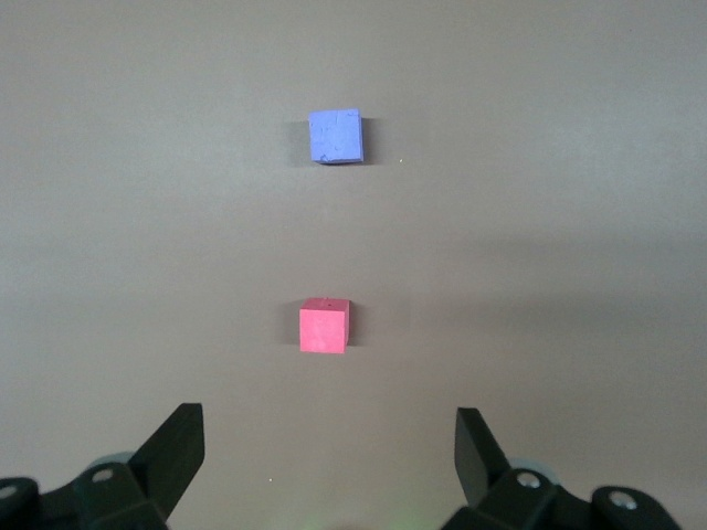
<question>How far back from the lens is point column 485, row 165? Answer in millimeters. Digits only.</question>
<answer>568</answer>
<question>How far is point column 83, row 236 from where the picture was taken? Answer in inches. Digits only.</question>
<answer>24.8</answer>
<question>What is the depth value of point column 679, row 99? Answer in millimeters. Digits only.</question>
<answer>535</answer>
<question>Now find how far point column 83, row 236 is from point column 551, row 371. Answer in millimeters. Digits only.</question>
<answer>713</answer>
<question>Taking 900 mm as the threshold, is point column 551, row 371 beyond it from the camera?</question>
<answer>nope</answer>
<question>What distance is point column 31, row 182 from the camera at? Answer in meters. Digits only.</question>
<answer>0.619</answer>
